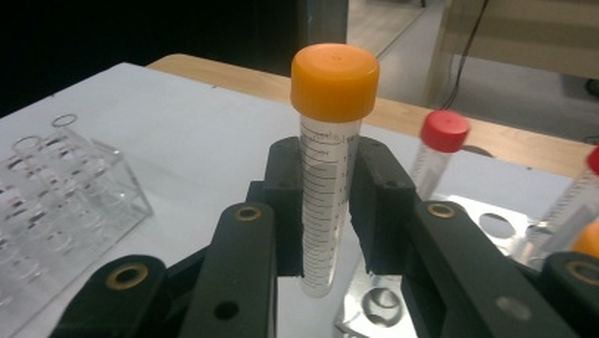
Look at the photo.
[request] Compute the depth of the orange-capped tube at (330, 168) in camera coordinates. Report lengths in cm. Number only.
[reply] 8.0
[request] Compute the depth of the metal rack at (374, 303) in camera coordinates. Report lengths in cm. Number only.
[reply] 14.7
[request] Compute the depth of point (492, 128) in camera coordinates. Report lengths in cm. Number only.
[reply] 40.0
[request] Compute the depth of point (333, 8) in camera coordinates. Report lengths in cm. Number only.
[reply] 172.2
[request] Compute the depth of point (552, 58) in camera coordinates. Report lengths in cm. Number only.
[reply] 118.6
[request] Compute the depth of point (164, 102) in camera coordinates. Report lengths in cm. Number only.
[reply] 43.6
